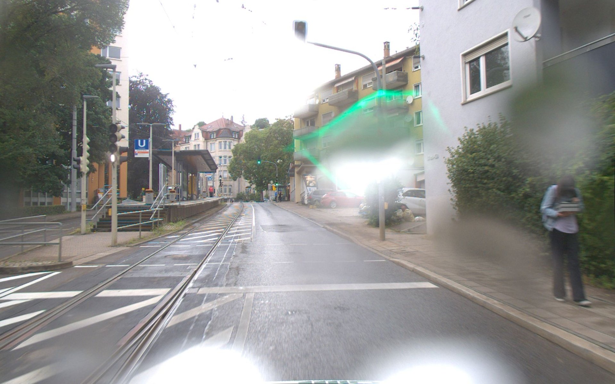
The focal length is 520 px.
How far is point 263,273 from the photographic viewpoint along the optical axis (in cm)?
974

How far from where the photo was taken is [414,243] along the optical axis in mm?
14088

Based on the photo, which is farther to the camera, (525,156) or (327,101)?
(327,101)

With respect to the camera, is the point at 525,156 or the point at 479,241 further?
the point at 479,241

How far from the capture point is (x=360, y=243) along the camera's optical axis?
15.3 meters

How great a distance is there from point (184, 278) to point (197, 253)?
3641mm

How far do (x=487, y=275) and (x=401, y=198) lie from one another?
51.0 feet

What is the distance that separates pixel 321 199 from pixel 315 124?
66.0ft

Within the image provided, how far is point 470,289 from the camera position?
7.64m

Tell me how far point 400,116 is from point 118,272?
47.8 meters

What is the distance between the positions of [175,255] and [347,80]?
51.1m

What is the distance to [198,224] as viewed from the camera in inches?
987

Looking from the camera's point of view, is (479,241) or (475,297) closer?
(475,297)

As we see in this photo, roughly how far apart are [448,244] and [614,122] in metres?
6.57

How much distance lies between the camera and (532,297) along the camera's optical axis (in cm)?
691

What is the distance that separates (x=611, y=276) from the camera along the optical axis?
308 inches

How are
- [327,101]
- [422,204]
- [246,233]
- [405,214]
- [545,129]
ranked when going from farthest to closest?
1. [327,101]
2. [422,204]
3. [405,214]
4. [246,233]
5. [545,129]

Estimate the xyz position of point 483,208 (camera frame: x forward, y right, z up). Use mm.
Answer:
(11755, 3895, -419)

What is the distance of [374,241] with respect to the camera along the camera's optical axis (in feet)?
50.6

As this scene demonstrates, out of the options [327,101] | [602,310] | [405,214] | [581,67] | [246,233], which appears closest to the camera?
[602,310]

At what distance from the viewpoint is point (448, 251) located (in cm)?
1216

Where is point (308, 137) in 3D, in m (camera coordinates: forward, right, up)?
(68.65, -0.50, 6.46)

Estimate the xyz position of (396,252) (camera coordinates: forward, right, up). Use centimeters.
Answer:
(1258, 203, -148)
